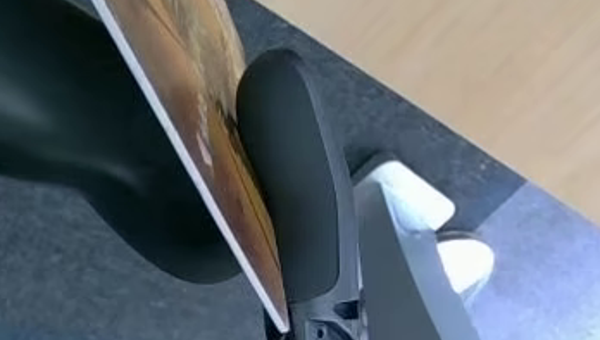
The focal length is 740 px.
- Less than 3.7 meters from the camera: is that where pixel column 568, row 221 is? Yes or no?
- Yes
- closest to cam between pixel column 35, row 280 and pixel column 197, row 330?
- Pixel column 35, row 280
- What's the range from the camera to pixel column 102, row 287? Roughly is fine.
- 1.5 meters
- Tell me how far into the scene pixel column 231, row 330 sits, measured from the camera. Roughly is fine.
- 1.7 meters
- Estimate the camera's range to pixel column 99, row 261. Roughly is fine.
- 1.4 meters
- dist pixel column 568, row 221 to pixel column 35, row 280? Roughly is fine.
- 1.3 meters
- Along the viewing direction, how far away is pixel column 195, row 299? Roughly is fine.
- 1.6 meters
